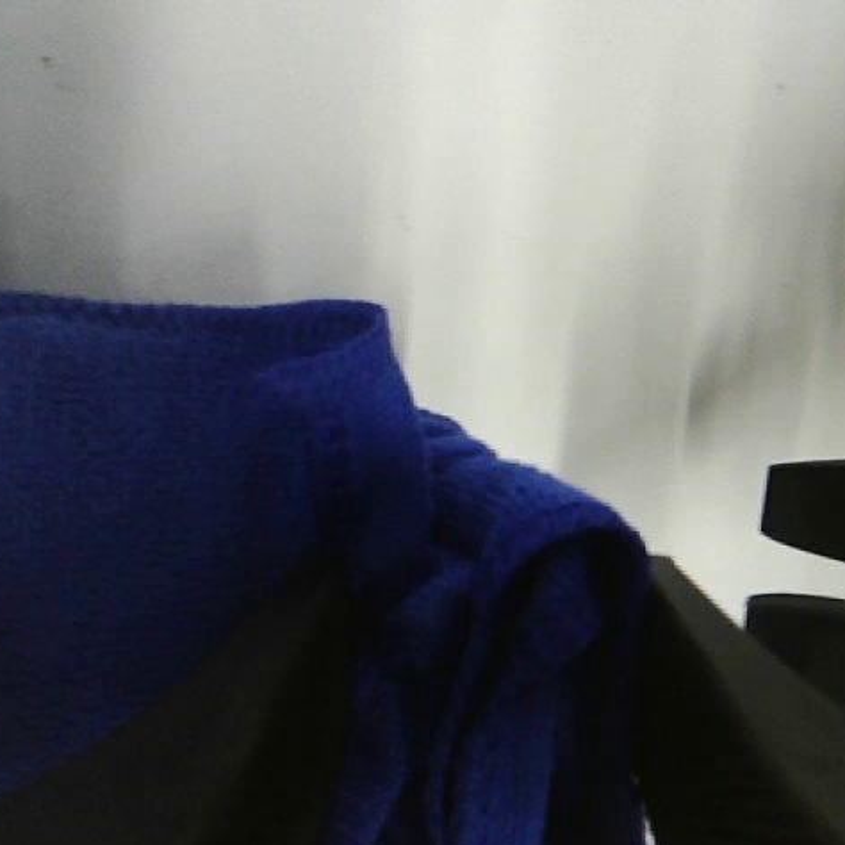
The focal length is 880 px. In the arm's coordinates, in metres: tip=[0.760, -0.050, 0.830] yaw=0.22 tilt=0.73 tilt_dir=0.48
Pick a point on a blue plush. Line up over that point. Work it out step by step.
Blue plush: pixel (132, 537)
Spot straight below the gripper: (482, 620)
Error right in the picture ≈ -0.035 m
Error up in the picture ≈ 0.012 m
Picture right, in the arm's axes = (cos(yaw), sin(yaw)) = (cos(0.22), sin(0.22)) = (0.976, 0.218)
Picture up, in the arm's axes = (-sin(yaw), cos(yaw)) = (-0.218, 0.976)
Move = error right × picture right + error up × picture up = -0.035 × (0.976, 0.218) + 0.012 × (-0.218, 0.976) = (-0.037, 0.004) m
New position = tip + move = (0.760, -0.050) + (-0.037, 0.004) = (0.723, -0.046) m
Distance to move = √((-0.037)² + 0.004²) = 0.037 m
Already lined up (within 0.02 m)? 0.037 ≥ 0.02, so no
